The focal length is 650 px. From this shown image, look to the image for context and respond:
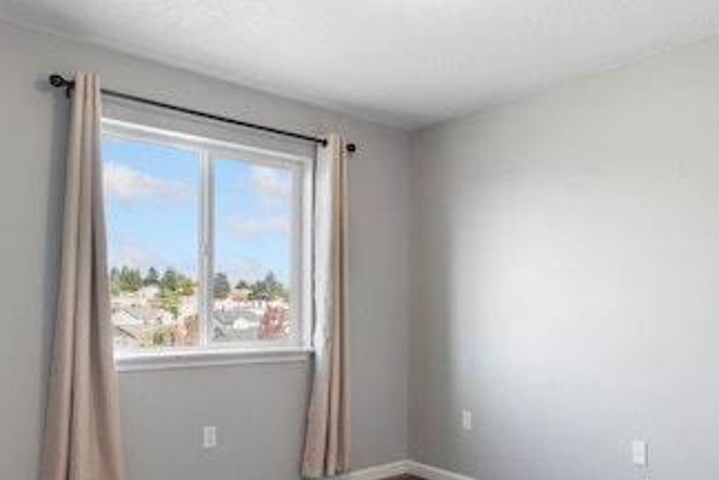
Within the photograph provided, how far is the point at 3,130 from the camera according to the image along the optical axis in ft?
10.5

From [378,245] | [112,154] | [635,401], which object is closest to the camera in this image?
[635,401]

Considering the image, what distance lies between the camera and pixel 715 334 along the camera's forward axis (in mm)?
2692

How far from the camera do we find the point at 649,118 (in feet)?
10.2

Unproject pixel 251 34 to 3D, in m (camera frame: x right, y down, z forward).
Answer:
(-0.47, -0.93, 3.23)

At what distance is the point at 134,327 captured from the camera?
352 cm

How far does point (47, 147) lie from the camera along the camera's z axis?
329 centimetres

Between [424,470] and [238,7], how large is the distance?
2.96m

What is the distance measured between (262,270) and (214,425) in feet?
3.10

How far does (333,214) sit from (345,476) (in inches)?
65.5

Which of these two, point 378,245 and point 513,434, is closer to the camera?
point 513,434

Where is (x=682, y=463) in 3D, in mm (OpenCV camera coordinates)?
(1519, 1047, 2758)

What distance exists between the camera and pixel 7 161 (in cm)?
319

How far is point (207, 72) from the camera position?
12.3 feet

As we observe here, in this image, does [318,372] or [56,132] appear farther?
[318,372]

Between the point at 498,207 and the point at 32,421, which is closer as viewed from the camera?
the point at 32,421

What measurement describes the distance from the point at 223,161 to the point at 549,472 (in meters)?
2.56

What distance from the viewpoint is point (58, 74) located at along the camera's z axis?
11.0ft

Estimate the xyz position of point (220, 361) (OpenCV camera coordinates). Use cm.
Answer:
(-74, 69, 368)

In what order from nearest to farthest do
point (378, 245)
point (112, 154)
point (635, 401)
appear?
point (635, 401) < point (112, 154) < point (378, 245)

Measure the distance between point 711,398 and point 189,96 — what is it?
3.04 meters

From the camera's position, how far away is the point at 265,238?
403cm

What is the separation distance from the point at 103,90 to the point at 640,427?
310cm
